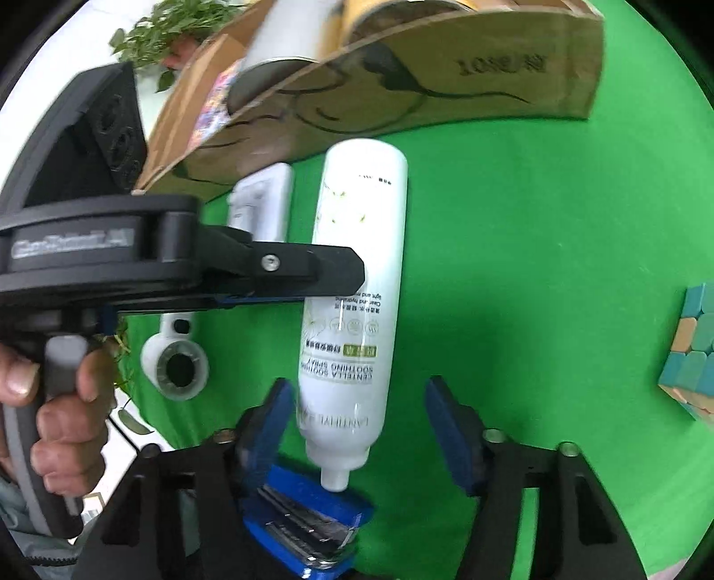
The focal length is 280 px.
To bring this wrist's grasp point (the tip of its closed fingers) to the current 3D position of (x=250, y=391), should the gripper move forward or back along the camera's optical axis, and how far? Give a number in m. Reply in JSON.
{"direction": "forward", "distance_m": 0.051}

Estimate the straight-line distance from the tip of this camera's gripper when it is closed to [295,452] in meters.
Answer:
0.079

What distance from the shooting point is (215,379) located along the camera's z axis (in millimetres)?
205

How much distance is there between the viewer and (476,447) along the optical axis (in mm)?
67

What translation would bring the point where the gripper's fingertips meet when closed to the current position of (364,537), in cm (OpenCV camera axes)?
(0.5, 11.1, 0.0)

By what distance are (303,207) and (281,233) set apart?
22 millimetres

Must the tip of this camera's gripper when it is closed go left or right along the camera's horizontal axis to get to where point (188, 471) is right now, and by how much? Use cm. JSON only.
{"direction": "left", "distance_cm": 5.0}

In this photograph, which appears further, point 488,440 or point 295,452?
point 295,452

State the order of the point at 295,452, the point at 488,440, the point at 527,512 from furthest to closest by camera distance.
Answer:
1. the point at 295,452
2. the point at 527,512
3. the point at 488,440

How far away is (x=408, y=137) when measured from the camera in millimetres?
129

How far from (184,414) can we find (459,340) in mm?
278

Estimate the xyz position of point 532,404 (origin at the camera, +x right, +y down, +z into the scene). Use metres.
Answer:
(0.075, 0.042, 0.094)

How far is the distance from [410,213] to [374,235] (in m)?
0.028

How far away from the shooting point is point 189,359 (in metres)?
0.199

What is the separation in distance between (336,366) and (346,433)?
0.031 meters

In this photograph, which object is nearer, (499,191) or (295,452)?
(499,191)

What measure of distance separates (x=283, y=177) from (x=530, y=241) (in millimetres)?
146

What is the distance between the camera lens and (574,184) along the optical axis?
85 millimetres

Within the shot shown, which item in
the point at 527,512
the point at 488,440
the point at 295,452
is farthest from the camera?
the point at 295,452

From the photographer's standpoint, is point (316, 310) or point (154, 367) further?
point (154, 367)

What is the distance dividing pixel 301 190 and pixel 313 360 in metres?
0.112

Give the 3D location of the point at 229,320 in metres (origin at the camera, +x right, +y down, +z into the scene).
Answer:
(-0.096, 0.011, 0.194)

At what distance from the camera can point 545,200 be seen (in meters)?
0.092

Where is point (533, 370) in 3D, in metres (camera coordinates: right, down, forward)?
(0.073, 0.027, 0.095)

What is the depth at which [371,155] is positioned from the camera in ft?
0.365

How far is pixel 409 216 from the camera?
0.417ft

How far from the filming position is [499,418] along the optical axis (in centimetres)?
10.2
